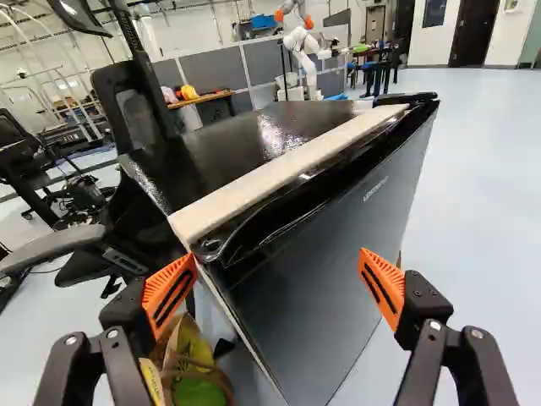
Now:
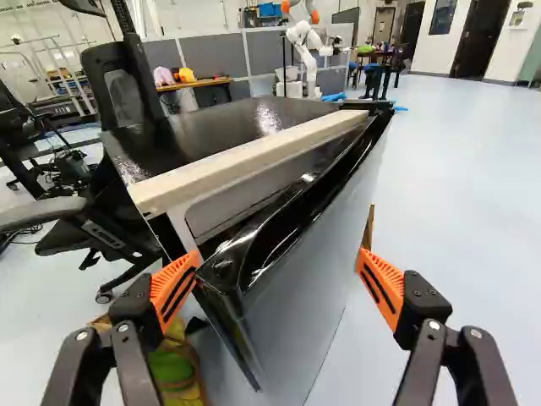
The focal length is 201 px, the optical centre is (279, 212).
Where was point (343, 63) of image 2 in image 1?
[341, 65]
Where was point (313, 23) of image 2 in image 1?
[308, 28]
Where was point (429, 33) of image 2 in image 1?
[423, 26]
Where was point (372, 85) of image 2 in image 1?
[372, 83]
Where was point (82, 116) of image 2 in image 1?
[90, 141]
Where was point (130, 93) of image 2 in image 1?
[143, 112]
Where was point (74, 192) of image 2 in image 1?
[89, 217]
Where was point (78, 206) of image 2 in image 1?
[98, 235]
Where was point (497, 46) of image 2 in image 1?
[494, 32]
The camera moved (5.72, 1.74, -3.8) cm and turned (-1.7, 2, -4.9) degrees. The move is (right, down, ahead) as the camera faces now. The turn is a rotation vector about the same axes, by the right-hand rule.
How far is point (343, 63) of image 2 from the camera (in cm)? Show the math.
In image 1: (341, 65)
Lens distortion: small
With the camera's turn undone = (341, 65) rotated by (1.7, -2, 4.9) degrees = (347, 63)
Disparity in x = 347 - 343 = 4 px, too small to triangulate
Depth by eye ~ 330.6 cm
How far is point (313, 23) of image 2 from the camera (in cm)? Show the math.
In image 1: (308, 28)
Lens distortion: small
With the camera's turn undone = (308, 28) rotated by (1.7, -2, 4.9) degrees = (318, 21)
Disparity in x = 318 - 313 = 5 px, too small to triangulate
Depth by eye ~ 315.4 cm
